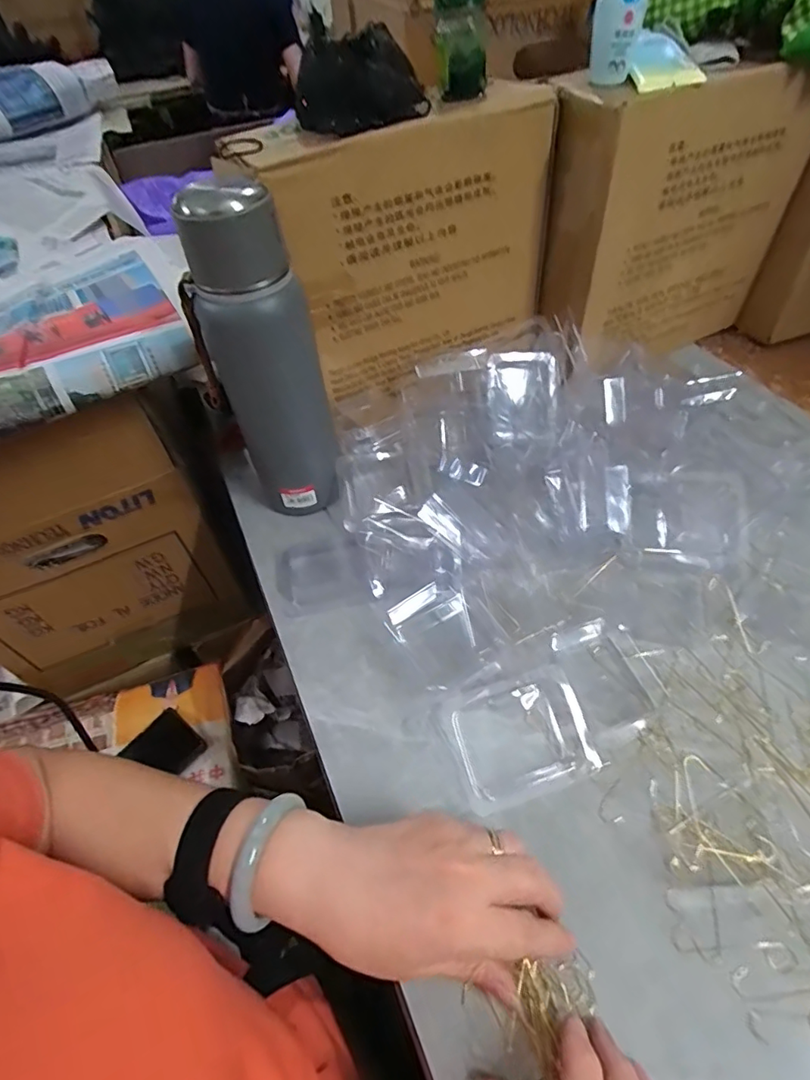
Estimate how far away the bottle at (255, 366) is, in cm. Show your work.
Edges: (204, 179), (314, 511)
True span ≈ 29.3 cm
Apparent span = √((314 - 204)² + (511 - 179)²) = 350 px
Focal length ≈ 530 px
Distance = focal length × true span / apparent span = 530 × 29.3 / 350 = 44.4 cm
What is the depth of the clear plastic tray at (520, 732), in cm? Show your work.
Edges: (455, 761), (582, 710)
True span ≈ 9.5 cm
Apparent span = √((582 - 455)² + (761 - 710)²) = 137 px
Distance = focal length × true span / apparent span = 530 × 9.5 / 137 = 36.8 cm
